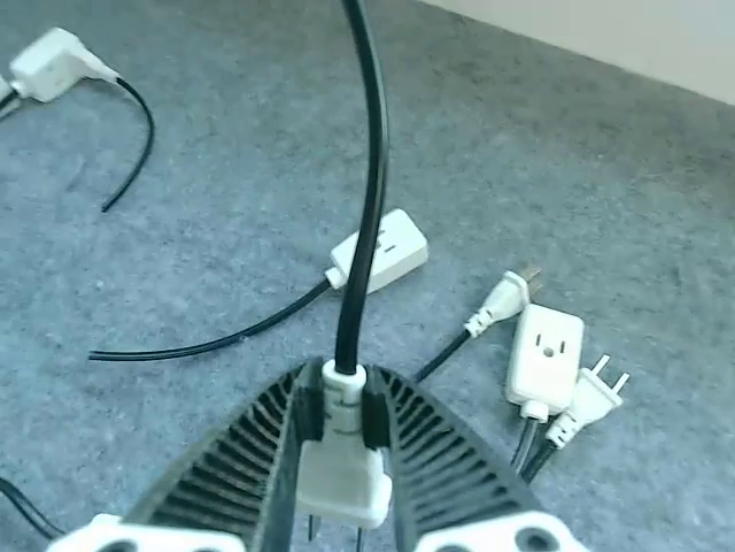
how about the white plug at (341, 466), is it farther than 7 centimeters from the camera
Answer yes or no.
Yes
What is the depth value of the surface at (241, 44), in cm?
Approximately 39.7 centimeters
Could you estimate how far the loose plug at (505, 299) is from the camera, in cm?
Approximately 26.8 centimeters
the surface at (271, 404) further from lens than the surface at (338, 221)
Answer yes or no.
No
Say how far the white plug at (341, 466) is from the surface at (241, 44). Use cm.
Approximately 36.4 centimeters
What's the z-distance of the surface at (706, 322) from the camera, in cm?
Approximately 28.2 centimeters
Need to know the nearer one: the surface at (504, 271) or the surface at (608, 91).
The surface at (504, 271)
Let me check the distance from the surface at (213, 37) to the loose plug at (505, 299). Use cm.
Approximately 30.6 centimeters
